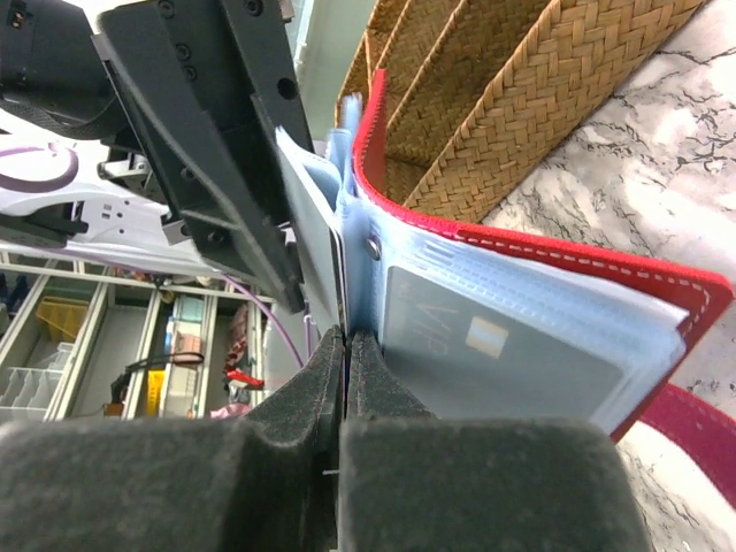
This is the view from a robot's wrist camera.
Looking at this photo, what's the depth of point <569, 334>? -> roughly 10.1 cm
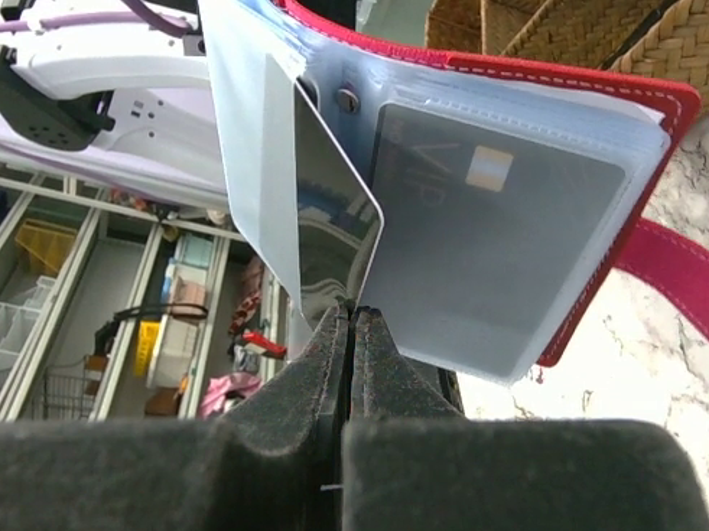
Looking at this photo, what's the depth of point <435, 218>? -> roughly 13.1 cm
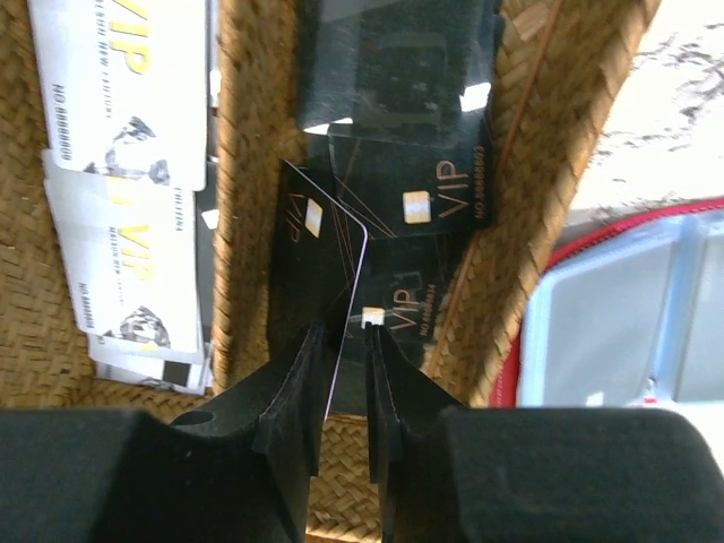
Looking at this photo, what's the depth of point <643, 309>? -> roughly 17.1 cm
